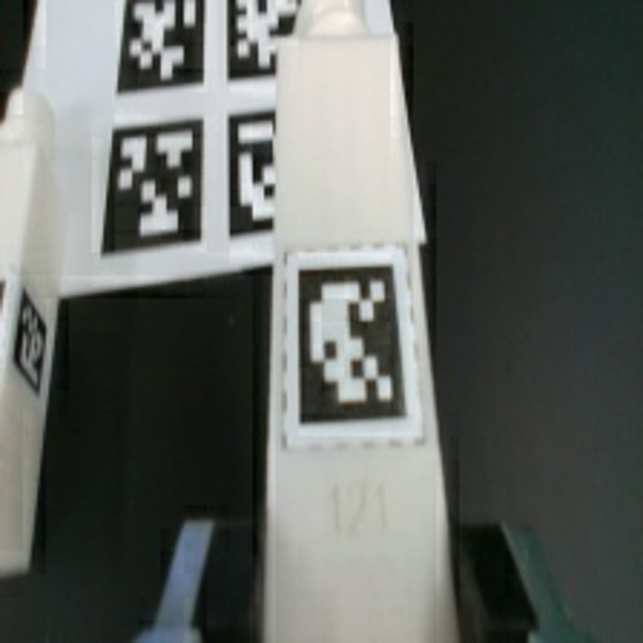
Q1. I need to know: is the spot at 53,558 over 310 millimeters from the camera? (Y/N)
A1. N.

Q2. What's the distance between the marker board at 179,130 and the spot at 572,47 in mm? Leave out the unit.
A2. 222

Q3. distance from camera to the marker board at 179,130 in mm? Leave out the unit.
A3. 238

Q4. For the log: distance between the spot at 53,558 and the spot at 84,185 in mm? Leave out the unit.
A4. 103

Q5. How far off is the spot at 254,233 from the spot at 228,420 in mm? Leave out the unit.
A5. 55

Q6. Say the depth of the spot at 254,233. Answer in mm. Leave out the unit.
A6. 221

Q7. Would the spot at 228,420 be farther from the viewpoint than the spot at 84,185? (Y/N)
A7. N.

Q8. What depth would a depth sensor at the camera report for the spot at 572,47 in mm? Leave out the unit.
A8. 261

